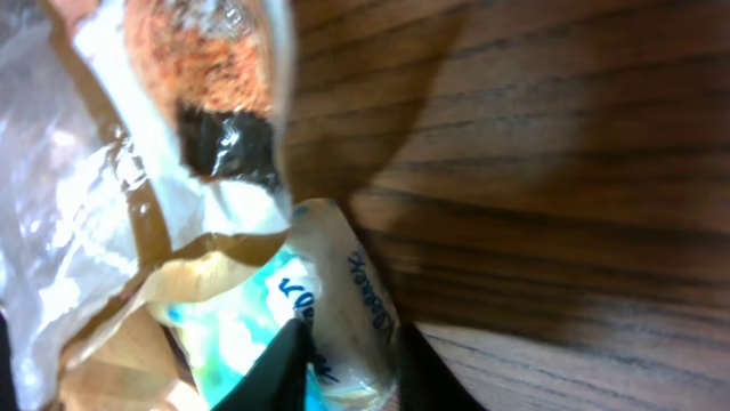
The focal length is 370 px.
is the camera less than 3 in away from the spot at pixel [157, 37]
yes
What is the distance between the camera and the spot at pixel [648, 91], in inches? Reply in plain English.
Roughly 2.4 in.
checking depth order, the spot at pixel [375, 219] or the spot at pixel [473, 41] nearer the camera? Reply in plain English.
The spot at pixel [473, 41].
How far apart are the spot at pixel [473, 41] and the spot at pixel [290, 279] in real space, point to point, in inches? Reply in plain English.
About 2.6 in.
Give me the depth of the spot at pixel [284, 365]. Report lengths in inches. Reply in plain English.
Estimated at 2.7 in.
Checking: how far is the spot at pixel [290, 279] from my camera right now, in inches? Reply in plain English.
About 3.5 in.
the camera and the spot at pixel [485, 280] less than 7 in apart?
yes
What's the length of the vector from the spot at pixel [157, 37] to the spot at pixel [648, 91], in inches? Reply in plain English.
Best guess: 3.1 in.
